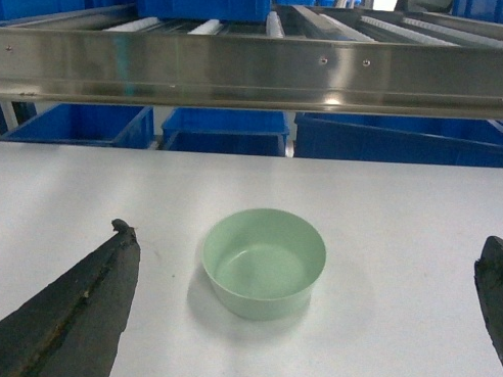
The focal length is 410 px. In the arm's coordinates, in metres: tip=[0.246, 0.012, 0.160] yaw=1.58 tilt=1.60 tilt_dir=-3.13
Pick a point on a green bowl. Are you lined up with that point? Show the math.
Green bowl: at (265, 262)
Going straight down, the gripper lands: below the image
Error right in the image ~ -0.016 m
Error up in the image ~ 0.250 m
Image right, in the arm's axes = (cos(yaw), sin(yaw)) = (cos(1.58), sin(1.58)) = (-0.009, 1.000)
Image up, in the arm's axes = (-sin(yaw), cos(yaw)) = (-1.000, -0.009)
Move = error right * image right + error up * image up = -0.016 * (-0.009, 1.000) + 0.250 * (-1.000, -0.009) = (-0.250, -0.018) m
Goal = tip + move = (0.246, 0.012) + (-0.250, -0.018) = (-0.004, -0.006) m
Length of the move = sqrt((-0.250)**2 + (-0.018)**2) = 0.251 m
Lined up (within 0.02 m)? 0.251 >= 0.02, so no
